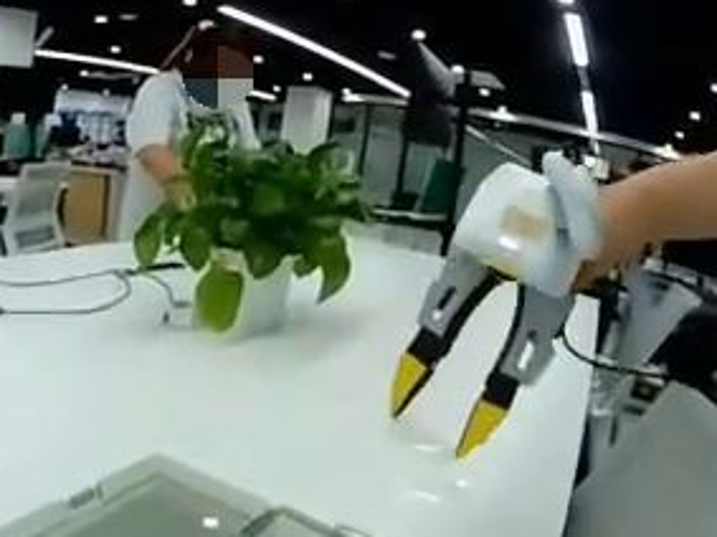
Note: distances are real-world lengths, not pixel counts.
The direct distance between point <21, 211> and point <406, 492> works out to 2.7 m.
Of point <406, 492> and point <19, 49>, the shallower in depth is point <406, 492>.
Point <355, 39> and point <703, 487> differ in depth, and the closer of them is point <703, 487>.
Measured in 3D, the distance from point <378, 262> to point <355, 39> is 4.4 m.
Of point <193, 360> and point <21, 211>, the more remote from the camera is point <21, 211>.
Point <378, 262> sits 1.6 m from the camera.
